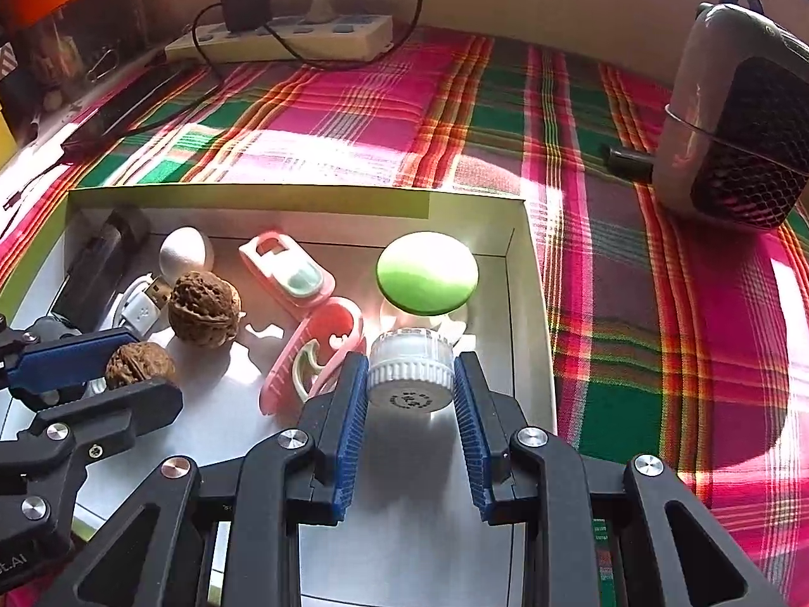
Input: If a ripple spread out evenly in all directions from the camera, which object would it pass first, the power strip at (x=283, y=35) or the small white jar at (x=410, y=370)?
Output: the small white jar
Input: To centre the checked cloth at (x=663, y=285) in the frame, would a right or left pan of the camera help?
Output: right
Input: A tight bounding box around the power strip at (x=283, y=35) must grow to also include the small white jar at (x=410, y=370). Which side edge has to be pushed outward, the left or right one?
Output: right
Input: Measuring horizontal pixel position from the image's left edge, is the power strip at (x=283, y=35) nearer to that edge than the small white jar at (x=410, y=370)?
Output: yes
